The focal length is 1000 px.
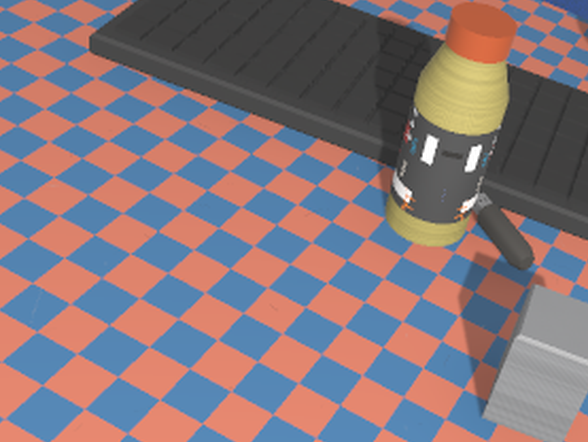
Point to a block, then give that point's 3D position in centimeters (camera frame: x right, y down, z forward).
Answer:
(548, 364), at (9.9, 5.6, 37.9)

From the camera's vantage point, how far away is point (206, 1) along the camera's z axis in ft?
1.988

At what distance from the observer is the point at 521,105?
1.877 ft

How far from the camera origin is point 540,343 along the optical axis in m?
0.376

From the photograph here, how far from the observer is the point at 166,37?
56.8 centimetres

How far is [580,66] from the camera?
65.4 cm

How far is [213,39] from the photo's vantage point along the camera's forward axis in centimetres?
57.4

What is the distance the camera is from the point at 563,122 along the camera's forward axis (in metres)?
0.565
